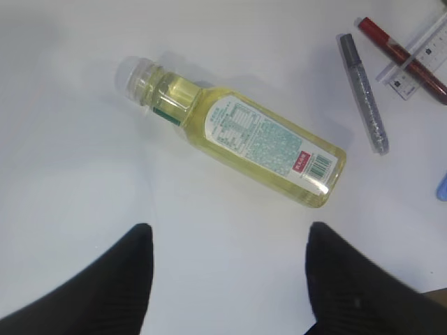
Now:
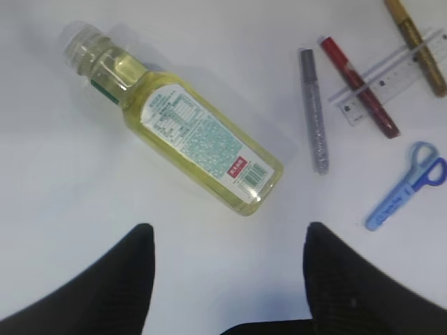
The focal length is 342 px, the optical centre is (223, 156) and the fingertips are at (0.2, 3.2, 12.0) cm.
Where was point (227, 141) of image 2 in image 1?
[287, 138]
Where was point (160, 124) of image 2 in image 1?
[223, 135]
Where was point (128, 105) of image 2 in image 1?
[187, 123]
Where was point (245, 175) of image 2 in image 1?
[310, 168]
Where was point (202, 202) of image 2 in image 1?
[269, 201]
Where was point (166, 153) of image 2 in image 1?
[230, 161]
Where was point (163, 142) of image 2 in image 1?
[227, 152]
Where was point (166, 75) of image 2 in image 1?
[218, 89]
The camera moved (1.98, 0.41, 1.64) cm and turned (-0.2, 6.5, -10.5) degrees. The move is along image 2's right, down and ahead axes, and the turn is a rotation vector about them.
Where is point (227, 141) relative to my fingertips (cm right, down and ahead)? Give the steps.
Same point in image 1: (287, 138)
Lens distortion: small
Without the rotation = (287, 138) rotated by (0.2, -6.5, 10.5) degrees = (250, 145)
Disparity in x = 250 - 227 = 23 px
Pixels from centre = 250 - 223 = 27 px
Depth = (focal length * move right - pixels from centre * move ahead) / disparity = (342 * 1.98 - 27 * 1.64) / 23 = (677.16 - 44.28) / 23 = 632.88 / 23 = 27.5 cm
Right of the camera = (x - centre x) * depth / focal length = (227 - 223) * 27.5 / 342 = 0.3 cm
Down from the camera = (y - centre y) * depth / focal length = (141 - 156) * 27.5 / 342 = -1.2 cm
Offset = (right, down, depth) - fingertips = (0.3, -1.2, 27.5) - (0.2, 3.2, 12.0) = (0.1, -4.4, 15.5) cm
Would the fingertips close on that exact spot? no
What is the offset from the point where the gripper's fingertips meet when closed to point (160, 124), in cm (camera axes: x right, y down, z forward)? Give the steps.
Same point in image 1: (223, 135)
Lens distortion: small
Without the rotation = (223, 135) rotated by (0.2, -6.5, 10.5) degrees = (188, 130)
Disparity in x = 188 - 160 = 28 px
Pixels from centre = 188 - 223 = -35 px
Depth = (focal length * move right - pixels from centre * move ahead) / disparity = (342 * 1.98 - (-35) * 1.64) / 28 = (677.16 - (-57.4)) / 28 = 734.56 / 28 = 26.2 cm
Right of the camera = (x - centre x) * depth / focal length = (160 - 223) * 26.2 / 342 = -4.8 cm
Down from the camera = (y - centre y) * depth / focal length = (124 - 156) * 26.2 / 342 = -2.5 cm
Offset = (right, down, depth) - fingertips = (-4.8, -2.5, 26.2) - (0.2, 3.2, 12.0) = (-5.0, -5.7, 14.2) cm
Would the fingertips close on that exact spot? no
